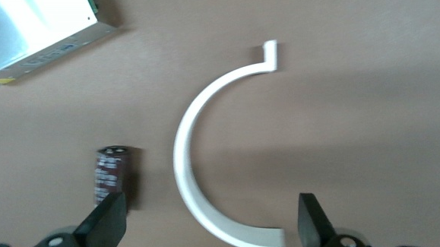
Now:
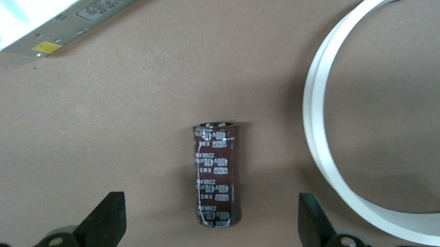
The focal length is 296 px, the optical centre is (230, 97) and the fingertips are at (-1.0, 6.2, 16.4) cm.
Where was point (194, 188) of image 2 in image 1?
[93, 192]
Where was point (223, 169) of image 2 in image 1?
[113, 183]
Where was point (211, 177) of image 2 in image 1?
[104, 187]
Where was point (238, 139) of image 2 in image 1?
[130, 162]
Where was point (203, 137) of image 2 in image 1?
[100, 159]
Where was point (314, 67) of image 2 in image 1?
[183, 119]
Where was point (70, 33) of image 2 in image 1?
[19, 72]
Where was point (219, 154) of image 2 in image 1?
[111, 172]
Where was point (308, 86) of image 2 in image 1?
[178, 132]
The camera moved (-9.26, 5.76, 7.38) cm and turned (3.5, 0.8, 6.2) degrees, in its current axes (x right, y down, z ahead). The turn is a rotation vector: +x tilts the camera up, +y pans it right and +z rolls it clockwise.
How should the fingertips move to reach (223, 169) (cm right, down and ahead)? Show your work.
Match in image 1: (113, 183)
Lens distortion: small
Corrected for the turn = (113, 183) rotated by (-3.5, -0.8, -6.2) degrees = (117, 216)
Shift in x = 117 - 223 = -106 px
Pixels from centre = 117 - 230 = -113 px
Depth = (focal length · move right - pixels from centre · move ahead) / shift = (296 · (-9.26) - (-113) · 7.38) / (-106) = (-2740.96 - (-833.94)) / (-106) = -1907.02 / (-106) = 18.0 cm
Right of the camera = (x - centre x) · depth / focal length = (223 - 230) · 18.0 / 296 = -0.4 cm
Down from the camera = (y - centre y) · depth / focal length = (169 - 97) · 18.0 / 296 = 4.4 cm
From the fingertips = (right, down, depth) - fingertips = (-0.4, 4.4, 18.0) - (-1.0, 6.2, 16.4) = (0.6, -1.8, 1.6) cm
If I closed now, would that point be between the fingertips? no
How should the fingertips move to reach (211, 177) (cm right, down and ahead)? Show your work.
Match in image 1: (104, 187)
Lens distortion: small
Corrected for the turn = (104, 187) rotated by (-3.5, -0.8, -6.2) degrees = (108, 222)
Shift in x = 108 - 211 = -103 px
Pixels from centre = 108 - 230 = -122 px
Depth = (focal length · move right - pixels from centre · move ahead) / shift = (296 · (-9.26) - (-122) · 7.38) / (-103) = (-2740.96 - (-900.36)) / (-103) = -1840.6 / (-103) = 17.9 cm
Right of the camera = (x - centre x) · depth / focal length = (211 - 230) · 17.9 / 296 = -1.1 cm
Down from the camera = (y - centre y) · depth / focal length = (177 - 97) · 17.9 / 296 = 4.8 cm
From the fingertips = (right, down, depth) - fingertips = (-1.1, 4.8, 17.9) - (-1.0, 6.2, 16.4) = (-0.1, -1.4, 1.5) cm
If I closed now, would that point be between the fingertips? no
